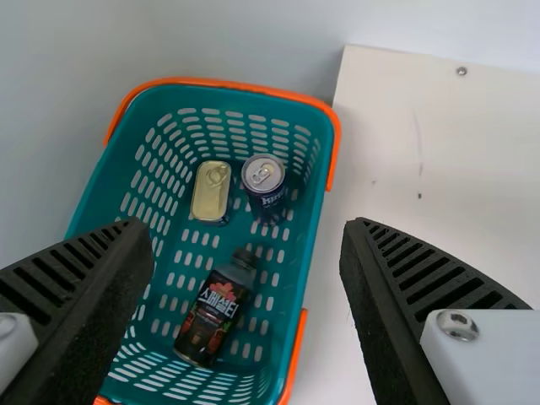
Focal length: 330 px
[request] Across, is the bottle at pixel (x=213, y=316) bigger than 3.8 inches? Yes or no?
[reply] no
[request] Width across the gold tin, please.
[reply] 2.1 inches
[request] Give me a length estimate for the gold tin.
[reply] 4.1 inches
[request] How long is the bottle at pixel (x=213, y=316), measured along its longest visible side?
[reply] 6.4 inches
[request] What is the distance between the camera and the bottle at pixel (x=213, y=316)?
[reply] 17.1 inches
